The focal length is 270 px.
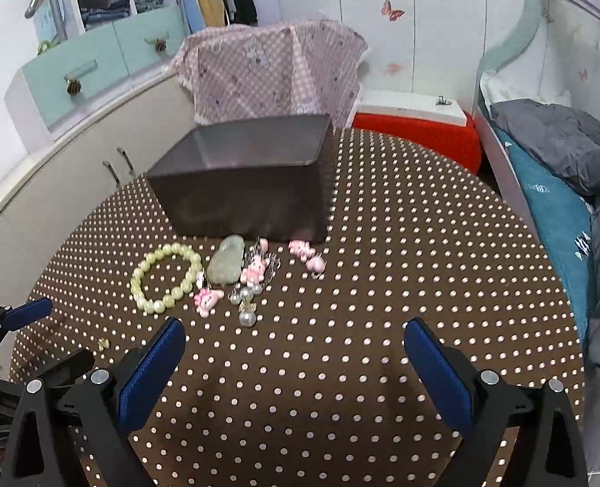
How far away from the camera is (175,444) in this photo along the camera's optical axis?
4.66 inches

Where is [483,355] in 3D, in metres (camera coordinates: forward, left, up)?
(0.133, -0.117, -0.070)

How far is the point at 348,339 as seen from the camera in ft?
0.525

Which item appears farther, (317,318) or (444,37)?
(444,37)

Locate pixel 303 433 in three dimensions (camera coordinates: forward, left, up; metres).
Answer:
(0.123, -0.003, -0.103)

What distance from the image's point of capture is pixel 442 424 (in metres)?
0.112

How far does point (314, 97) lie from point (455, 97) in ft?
3.281

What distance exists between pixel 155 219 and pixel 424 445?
30.6cm

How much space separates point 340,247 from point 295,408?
121mm

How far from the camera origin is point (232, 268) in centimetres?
19.7

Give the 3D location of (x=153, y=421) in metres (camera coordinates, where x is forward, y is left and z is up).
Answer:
(0.128, 0.092, -0.114)

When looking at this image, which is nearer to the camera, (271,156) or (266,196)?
(266,196)

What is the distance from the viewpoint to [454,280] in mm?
175

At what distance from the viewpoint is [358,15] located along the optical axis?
105.3 cm

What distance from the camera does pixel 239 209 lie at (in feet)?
0.649

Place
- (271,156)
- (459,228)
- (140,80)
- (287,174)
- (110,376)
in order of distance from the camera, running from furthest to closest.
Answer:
(140,80) > (271,156) > (459,228) > (287,174) > (110,376)

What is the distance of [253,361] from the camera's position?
0.511ft

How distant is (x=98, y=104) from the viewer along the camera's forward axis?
63.6 cm

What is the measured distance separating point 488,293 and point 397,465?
131 mm

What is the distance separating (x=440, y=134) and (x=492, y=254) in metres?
1.188

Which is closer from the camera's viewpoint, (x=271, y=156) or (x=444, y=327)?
(x=444, y=327)

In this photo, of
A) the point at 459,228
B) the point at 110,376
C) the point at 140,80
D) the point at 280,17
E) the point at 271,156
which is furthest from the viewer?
the point at 280,17

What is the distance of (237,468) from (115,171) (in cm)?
86.7
